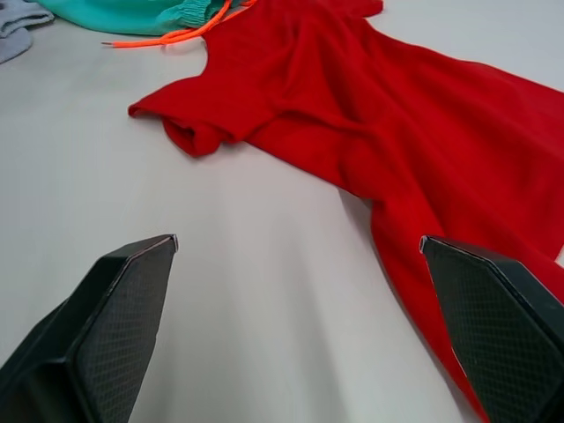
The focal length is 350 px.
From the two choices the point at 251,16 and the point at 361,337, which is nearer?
the point at 361,337

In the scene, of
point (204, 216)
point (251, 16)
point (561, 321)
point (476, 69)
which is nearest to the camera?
point (561, 321)

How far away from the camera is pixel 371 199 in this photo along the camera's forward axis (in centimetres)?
21.5

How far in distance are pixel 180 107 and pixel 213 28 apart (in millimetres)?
162

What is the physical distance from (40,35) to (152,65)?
0.20m

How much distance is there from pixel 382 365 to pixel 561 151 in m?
0.21

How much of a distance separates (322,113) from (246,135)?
0.214 ft

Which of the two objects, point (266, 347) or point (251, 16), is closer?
point (266, 347)

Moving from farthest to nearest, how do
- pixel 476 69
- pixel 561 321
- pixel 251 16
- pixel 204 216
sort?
pixel 251 16 → pixel 476 69 → pixel 204 216 → pixel 561 321

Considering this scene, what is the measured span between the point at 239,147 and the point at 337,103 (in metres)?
0.09

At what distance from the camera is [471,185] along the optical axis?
9.09 inches

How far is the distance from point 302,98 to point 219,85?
72mm

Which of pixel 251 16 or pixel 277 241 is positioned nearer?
pixel 277 241

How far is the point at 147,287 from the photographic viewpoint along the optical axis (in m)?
0.08

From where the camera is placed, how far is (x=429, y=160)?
226 millimetres

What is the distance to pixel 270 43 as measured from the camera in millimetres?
361

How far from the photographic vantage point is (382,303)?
18.5 cm

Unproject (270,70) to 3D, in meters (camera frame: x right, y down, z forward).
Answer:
(-0.010, -0.127, 0.315)

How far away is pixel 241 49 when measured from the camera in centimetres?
35.6

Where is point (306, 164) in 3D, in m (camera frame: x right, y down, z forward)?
(0.018, -0.032, 0.252)

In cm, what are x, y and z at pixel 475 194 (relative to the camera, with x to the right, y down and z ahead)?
(12.0, -0.9, 21.2)

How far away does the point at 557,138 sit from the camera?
0.25 meters

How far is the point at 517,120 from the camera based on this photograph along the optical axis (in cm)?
26.8
